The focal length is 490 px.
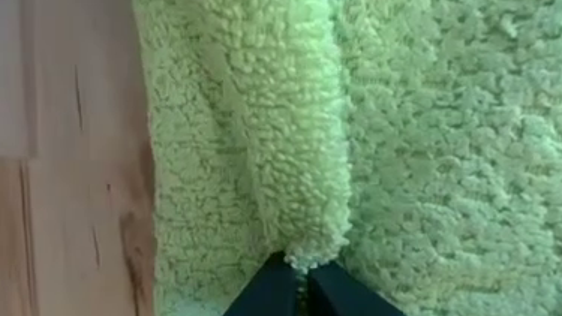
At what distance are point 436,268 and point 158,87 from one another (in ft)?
0.25

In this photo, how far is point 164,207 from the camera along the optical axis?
0.12 meters

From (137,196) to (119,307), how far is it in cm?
3.2

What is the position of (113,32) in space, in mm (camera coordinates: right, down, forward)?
(-45, -34, 130)

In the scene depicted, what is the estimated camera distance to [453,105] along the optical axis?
97mm

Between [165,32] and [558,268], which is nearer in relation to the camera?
[558,268]

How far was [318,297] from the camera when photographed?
0.279 ft

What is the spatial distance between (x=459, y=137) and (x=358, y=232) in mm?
28

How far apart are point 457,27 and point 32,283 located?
13.5 centimetres

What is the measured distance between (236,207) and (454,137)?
0.05m

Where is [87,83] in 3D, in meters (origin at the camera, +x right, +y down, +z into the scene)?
(-0.054, -0.021, 0.133)

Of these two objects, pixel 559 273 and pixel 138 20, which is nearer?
pixel 559 273

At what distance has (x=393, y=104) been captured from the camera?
0.335ft

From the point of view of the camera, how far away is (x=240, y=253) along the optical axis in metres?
0.11

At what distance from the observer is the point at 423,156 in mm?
100

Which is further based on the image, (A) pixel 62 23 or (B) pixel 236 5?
(A) pixel 62 23

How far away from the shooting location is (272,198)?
104 millimetres

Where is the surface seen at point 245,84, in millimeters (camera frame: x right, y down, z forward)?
(-8, -15, 104)

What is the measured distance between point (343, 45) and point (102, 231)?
8.1 cm

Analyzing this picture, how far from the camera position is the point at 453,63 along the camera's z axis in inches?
3.85

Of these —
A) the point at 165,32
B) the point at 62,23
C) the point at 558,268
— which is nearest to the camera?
the point at 558,268

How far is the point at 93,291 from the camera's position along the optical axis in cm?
13.3

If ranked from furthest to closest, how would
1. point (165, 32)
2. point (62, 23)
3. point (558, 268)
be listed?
1. point (62, 23)
2. point (165, 32)
3. point (558, 268)
